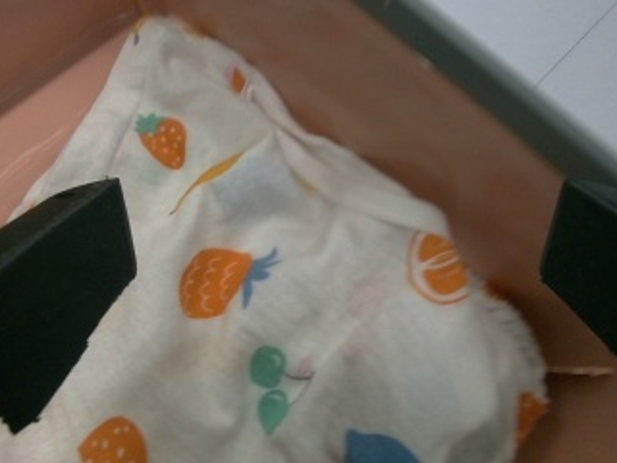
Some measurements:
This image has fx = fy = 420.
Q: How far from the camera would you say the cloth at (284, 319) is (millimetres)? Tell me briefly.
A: The depth of the cloth at (284, 319) is 142 millimetres.
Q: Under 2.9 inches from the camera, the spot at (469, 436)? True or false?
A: False.
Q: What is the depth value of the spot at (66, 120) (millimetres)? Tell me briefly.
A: The depth of the spot at (66, 120) is 182 millimetres.
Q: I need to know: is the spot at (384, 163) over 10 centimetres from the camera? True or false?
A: True.
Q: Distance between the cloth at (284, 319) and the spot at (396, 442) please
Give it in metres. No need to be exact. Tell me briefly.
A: Taking depth into account, the cloth at (284, 319) and the spot at (396, 442) are 0.05 metres apart.
